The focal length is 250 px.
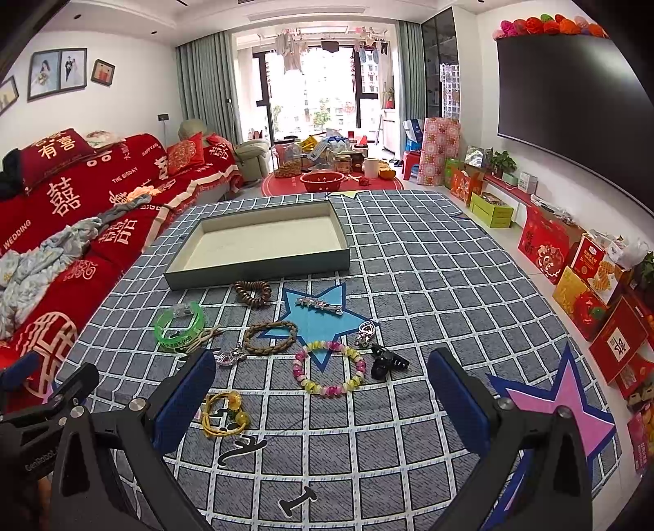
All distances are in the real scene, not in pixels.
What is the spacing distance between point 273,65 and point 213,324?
505.8 centimetres

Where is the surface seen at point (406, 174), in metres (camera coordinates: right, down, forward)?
(1.002, -1.219, 2.623)

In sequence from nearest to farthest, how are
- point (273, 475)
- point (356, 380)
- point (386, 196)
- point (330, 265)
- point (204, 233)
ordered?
point (273, 475) → point (356, 380) → point (330, 265) → point (204, 233) → point (386, 196)

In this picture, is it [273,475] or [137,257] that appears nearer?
[273,475]

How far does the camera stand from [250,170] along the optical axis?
245.5 centimetres

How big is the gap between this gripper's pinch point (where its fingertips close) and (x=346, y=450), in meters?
0.114

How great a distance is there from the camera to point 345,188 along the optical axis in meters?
1.063

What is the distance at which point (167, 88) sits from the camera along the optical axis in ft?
6.918

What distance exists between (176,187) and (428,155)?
238.3 centimetres

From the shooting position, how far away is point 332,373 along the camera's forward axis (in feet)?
0.773

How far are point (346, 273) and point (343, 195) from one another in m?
0.347

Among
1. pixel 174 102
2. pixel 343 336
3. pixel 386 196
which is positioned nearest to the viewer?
pixel 343 336

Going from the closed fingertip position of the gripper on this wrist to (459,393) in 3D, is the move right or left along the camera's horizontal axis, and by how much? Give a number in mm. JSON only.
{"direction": "right", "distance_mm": 48}

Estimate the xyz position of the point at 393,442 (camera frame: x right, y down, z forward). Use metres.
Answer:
(0.062, 0.137, 0.172)

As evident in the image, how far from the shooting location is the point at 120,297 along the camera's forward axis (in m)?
0.357

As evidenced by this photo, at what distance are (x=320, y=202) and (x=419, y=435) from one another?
45.9cm

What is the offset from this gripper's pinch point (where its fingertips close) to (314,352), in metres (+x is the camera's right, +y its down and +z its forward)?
(-0.007, 0.041, 0.129)

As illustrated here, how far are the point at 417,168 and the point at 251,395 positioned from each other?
2900mm

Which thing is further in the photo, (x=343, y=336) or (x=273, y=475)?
(x=343, y=336)

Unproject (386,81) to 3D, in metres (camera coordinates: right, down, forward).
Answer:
(1.202, -3.572, 3.375)

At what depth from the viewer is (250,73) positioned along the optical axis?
323.7cm

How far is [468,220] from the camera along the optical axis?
0.482 meters

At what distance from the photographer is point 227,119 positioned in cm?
278.3

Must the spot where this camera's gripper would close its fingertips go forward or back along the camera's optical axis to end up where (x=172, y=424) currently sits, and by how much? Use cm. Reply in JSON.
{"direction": "back", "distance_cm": 6.7}

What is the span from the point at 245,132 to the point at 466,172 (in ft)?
10.073

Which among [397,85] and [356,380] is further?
[397,85]

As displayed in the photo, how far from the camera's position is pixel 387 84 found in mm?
3405
